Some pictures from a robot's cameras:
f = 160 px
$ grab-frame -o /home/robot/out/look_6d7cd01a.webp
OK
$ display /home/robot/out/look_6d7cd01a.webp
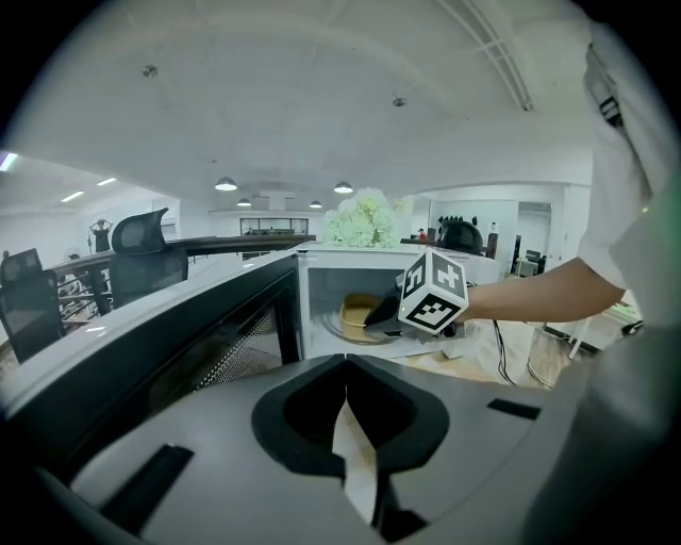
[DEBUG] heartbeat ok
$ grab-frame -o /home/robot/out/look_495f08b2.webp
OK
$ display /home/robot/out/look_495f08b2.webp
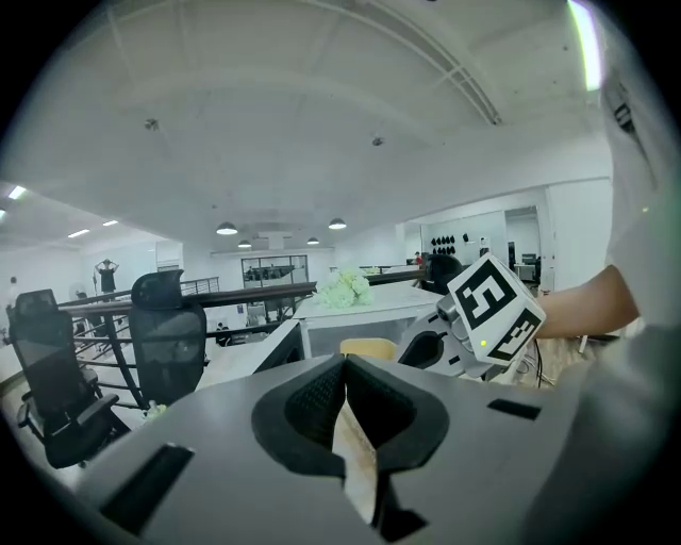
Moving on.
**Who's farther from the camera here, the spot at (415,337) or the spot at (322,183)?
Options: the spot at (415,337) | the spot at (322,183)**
the spot at (322,183)

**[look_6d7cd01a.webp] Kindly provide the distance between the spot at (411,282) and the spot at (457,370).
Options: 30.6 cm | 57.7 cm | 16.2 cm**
30.6 cm

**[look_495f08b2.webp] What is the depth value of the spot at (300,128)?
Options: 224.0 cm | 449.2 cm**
224.0 cm

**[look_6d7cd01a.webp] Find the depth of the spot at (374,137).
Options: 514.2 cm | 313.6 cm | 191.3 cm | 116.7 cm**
313.6 cm

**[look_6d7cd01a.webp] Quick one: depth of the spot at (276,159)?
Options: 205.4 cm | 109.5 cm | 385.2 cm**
385.2 cm

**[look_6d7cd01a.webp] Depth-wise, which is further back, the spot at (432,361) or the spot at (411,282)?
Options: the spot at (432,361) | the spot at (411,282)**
the spot at (432,361)

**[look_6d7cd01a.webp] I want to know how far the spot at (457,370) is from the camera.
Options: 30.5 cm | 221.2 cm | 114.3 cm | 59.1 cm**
30.5 cm

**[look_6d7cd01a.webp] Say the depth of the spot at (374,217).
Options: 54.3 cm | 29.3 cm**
29.3 cm

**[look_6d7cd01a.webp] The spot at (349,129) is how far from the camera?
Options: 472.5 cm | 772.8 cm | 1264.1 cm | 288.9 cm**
288.9 cm

